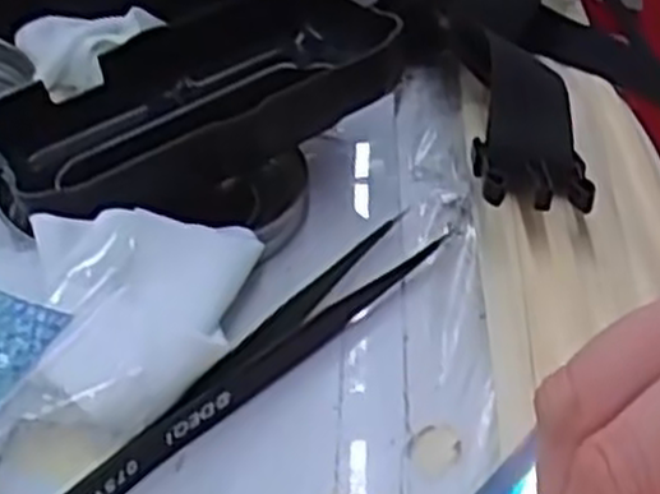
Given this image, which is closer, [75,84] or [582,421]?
[582,421]

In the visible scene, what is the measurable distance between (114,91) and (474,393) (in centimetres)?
13.6

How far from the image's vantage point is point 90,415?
0.208m

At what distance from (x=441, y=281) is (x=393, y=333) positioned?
2.3 cm

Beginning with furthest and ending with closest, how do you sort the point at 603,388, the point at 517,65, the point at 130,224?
the point at 517,65, the point at 130,224, the point at 603,388

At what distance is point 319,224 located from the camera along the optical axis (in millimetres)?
280

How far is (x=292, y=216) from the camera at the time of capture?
0.273 metres

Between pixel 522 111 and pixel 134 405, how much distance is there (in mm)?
142

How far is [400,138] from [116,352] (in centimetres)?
14.1

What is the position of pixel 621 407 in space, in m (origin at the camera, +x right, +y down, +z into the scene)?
(0.043, 0.024, 0.147)

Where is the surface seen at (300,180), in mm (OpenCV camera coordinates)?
(-8, -18, 289)

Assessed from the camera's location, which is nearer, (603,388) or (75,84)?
(603,388)

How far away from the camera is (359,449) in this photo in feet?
0.700

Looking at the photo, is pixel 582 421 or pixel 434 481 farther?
pixel 434 481

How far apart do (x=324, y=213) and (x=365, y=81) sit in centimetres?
3.7

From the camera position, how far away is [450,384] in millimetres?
229

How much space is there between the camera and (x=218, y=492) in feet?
0.670

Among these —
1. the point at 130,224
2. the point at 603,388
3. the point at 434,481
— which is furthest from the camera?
the point at 130,224

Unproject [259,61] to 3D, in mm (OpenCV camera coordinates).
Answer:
(-20, -53, 310)

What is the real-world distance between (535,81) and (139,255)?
126mm

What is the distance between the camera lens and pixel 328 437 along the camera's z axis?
8.55 inches

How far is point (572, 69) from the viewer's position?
1.151 ft

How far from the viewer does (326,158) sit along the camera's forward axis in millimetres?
304
